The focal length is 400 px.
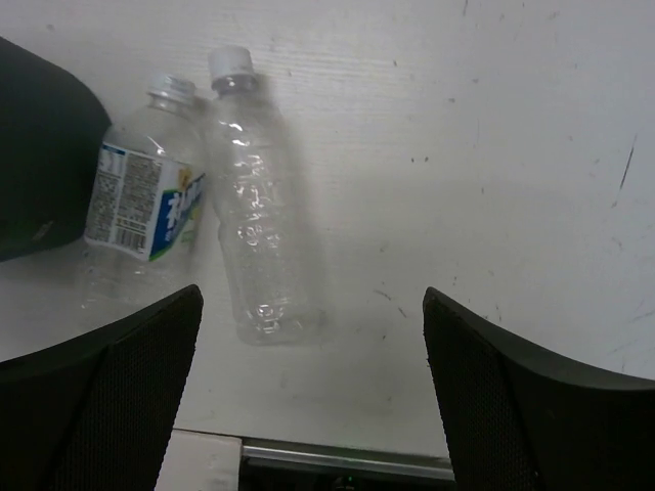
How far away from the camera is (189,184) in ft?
0.950

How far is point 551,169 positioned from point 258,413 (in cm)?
31.8

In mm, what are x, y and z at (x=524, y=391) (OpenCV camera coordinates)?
(35, 25, 72)

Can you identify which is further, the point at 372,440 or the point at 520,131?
the point at 372,440

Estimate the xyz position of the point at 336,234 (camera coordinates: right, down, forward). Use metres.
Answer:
(0.007, -0.014, 0.327)

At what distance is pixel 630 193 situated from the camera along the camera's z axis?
1.000 ft

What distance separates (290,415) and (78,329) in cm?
20.6

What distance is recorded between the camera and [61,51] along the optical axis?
32.4cm

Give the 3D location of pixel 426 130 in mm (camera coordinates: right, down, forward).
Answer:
(76, -94, 310)

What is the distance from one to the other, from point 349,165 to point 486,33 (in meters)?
0.141

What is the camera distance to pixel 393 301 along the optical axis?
0.331 meters

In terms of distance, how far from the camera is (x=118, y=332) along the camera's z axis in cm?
9.8

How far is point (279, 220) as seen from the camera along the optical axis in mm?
326

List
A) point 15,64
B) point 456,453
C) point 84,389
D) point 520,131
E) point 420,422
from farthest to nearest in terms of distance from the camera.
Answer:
1. point 420,422
2. point 520,131
3. point 15,64
4. point 456,453
5. point 84,389

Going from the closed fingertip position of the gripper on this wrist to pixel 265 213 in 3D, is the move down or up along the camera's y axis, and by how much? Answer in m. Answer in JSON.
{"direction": "up", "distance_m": 0.047}

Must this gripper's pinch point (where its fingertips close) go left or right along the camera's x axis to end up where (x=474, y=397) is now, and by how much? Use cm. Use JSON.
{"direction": "right", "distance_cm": 4.2}

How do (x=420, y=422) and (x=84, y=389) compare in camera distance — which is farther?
(x=420, y=422)

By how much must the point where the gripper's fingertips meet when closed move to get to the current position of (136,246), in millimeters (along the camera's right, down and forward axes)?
(-126, -20, 126)

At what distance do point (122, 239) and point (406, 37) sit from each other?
0.838ft

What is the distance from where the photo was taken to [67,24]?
0.320 m

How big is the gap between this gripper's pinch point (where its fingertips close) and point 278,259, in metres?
0.182

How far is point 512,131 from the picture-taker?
305 millimetres

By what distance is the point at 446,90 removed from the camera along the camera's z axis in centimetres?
30.4

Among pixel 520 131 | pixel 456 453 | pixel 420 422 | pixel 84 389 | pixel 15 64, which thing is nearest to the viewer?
pixel 84 389

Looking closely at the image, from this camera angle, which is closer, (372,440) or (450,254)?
(450,254)

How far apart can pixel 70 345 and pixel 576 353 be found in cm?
35.7

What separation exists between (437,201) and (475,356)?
0.777 feet
